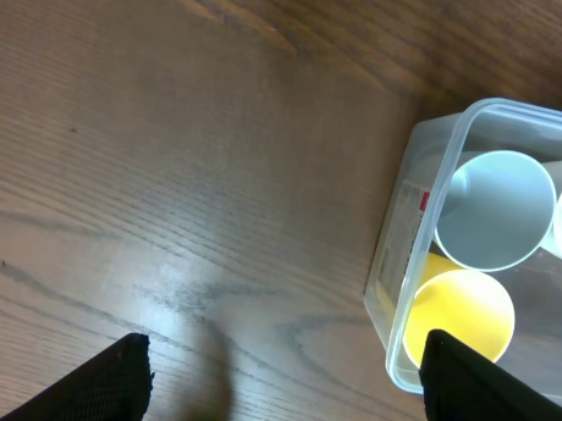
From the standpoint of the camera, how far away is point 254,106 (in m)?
0.303

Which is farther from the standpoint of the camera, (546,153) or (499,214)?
(546,153)

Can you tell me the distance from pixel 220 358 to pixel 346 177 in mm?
188

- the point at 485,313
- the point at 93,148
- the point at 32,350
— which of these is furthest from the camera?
the point at 32,350

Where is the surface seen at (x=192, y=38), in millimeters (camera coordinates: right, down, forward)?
(-65, -126, 289)

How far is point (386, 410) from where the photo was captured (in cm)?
36.8

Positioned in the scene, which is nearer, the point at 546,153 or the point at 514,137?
the point at 514,137

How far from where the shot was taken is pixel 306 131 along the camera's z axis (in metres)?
0.310

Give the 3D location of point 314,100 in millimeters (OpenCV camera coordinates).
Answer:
(26, -85, 306)

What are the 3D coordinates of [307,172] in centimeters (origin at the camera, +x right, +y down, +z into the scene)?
(2.1, -3.0, 31.7)

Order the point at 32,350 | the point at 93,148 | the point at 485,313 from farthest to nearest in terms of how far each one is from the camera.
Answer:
the point at 32,350, the point at 93,148, the point at 485,313

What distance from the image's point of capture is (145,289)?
32.4cm

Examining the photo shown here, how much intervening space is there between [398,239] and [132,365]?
0.862 feet

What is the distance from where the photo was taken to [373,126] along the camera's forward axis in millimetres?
314

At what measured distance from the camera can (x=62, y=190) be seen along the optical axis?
302mm

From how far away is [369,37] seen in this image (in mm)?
300

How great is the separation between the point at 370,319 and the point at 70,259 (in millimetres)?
255

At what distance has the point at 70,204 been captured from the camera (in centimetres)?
30.5

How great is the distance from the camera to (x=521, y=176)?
0.845 feet

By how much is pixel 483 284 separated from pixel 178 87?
0.845 feet

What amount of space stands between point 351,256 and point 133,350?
0.264 m

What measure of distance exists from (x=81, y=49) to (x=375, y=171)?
23.9 centimetres
